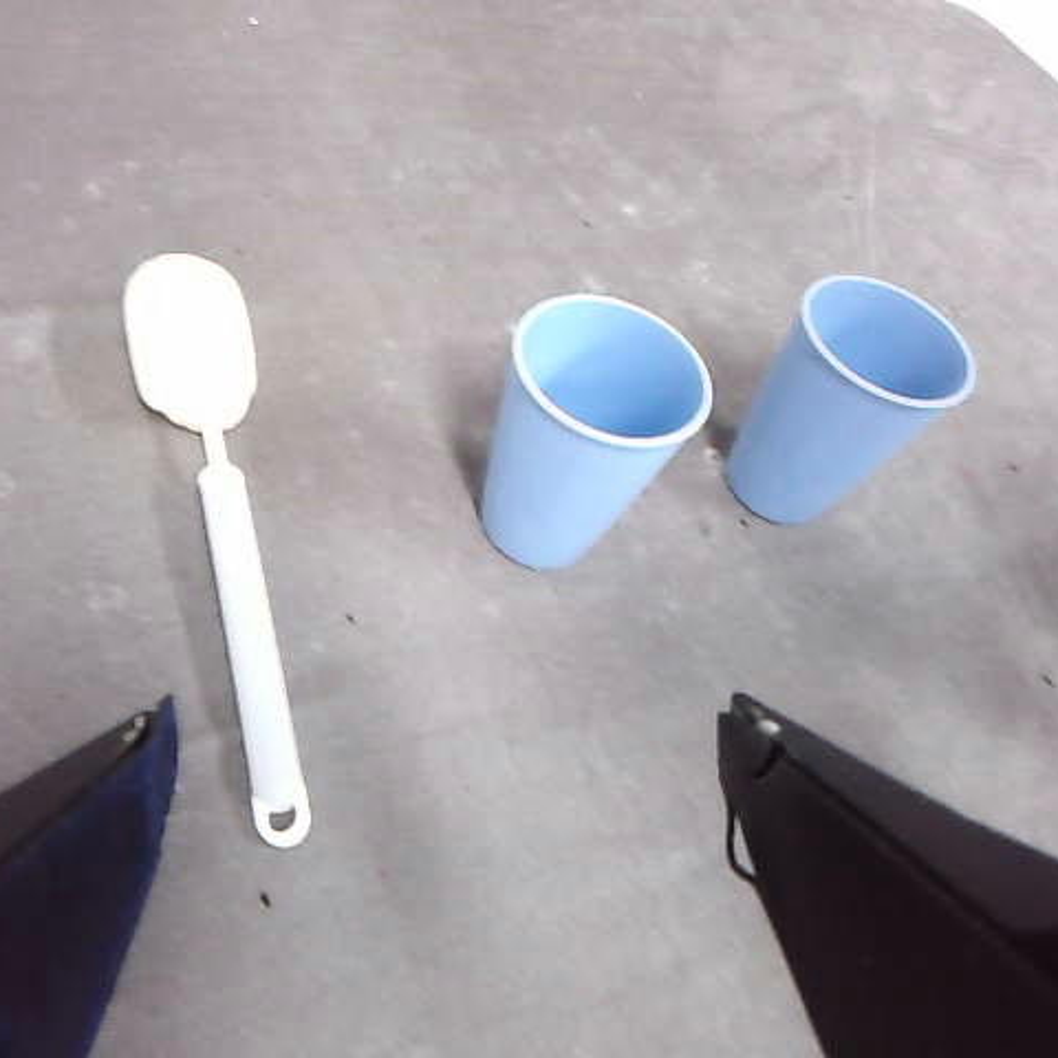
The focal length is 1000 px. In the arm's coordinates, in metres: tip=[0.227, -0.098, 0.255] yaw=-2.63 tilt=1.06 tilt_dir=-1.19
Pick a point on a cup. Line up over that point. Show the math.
Cup: at (607, 391)
Spot straight below the gripper: below the picture
Offset right in the picture ≈ 0.108 m
Offset up in the picture ≈ 0.268 m
Picture right, in the arm's axes = (cos(yaw), sin(yaw)) = (cos(-2.63), sin(-2.63)) = (-0.872, -0.490)
Picture up, in the arm's axes = (-sin(yaw), cos(yaw)) = (0.490, -0.872)
Move = offset right × picture right + offset up × picture up = 0.108 × (-0.872, -0.490) + 0.268 × (0.490, -0.872) = (0.037, -0.287) m
New position = tip + move = (0.227, -0.098) + (0.037, -0.287) = (0.264, -0.385) m
Distance to move = √(0.037² + (-0.287)²) = 0.289 m
Lined up already (within 0.02 m)? 0.289 ≥ 0.02, so no
